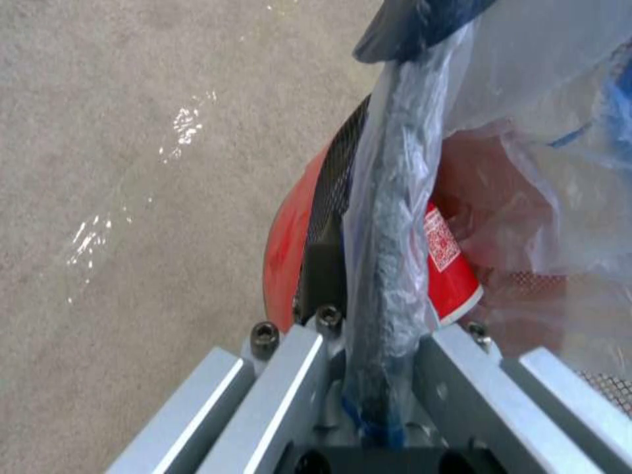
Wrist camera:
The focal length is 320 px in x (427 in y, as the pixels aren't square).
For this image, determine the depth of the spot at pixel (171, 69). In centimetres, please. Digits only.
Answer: 46.8
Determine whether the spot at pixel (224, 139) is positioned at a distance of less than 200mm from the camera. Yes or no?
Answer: No.
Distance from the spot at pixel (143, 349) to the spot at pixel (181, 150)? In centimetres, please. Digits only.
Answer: 20.1
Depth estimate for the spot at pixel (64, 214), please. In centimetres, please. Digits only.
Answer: 36.8
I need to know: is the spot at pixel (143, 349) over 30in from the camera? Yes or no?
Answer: No.
